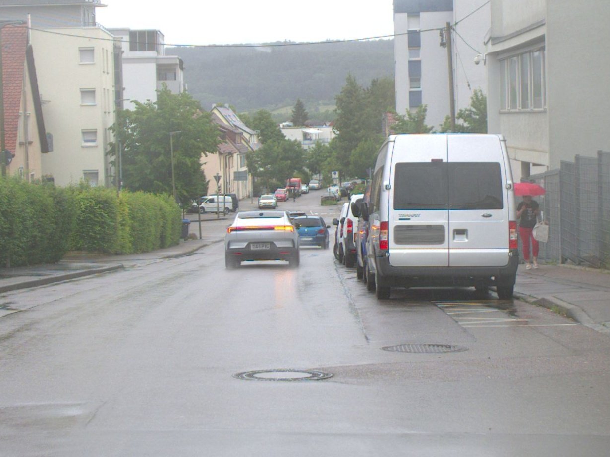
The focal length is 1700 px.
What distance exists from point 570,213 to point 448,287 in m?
14.0

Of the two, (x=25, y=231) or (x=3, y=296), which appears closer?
(x=3, y=296)

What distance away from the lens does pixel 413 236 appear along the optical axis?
75.2 ft

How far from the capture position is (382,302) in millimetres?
22799

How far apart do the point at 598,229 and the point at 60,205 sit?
17444mm

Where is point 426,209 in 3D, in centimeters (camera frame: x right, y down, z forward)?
(166, -26, 2312)

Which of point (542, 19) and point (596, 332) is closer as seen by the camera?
point (596, 332)

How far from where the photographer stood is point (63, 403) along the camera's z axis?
12.3 m

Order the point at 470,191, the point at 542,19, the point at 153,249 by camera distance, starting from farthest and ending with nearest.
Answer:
the point at 153,249 > the point at 542,19 > the point at 470,191

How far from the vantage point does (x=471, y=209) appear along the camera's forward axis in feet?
75.7

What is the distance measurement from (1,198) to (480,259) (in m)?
17.4

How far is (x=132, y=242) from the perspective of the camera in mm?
66020

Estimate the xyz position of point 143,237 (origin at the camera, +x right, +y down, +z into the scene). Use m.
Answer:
(-6.48, 0.38, 67.99)

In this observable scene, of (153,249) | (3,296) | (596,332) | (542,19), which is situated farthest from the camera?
(153,249)

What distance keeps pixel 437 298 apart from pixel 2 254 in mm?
17637

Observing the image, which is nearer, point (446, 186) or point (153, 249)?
point (446, 186)

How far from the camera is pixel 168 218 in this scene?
75.0 meters

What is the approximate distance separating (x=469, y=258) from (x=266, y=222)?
2145 centimetres

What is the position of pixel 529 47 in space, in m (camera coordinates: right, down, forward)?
(7.34, -5.88, 55.59)

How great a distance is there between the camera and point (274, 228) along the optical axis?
145ft

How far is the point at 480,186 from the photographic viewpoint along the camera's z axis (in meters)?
23.1

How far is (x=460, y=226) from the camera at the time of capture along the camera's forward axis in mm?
23125

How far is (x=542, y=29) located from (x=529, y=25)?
655 centimetres
